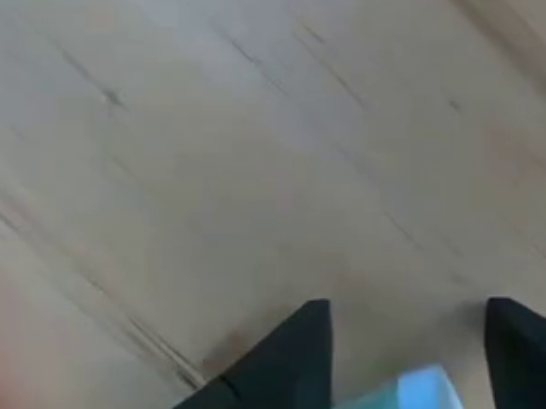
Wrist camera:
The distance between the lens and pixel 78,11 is 10.8 cm.
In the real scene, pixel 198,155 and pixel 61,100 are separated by 2.6 cm, point to point.
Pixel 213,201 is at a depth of 11.0 cm.
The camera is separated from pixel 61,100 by 11.2 cm.
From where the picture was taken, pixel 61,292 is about 12.1 cm away.
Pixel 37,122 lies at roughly 11.4 cm from the camera.
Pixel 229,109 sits 10.5 cm from the camera.
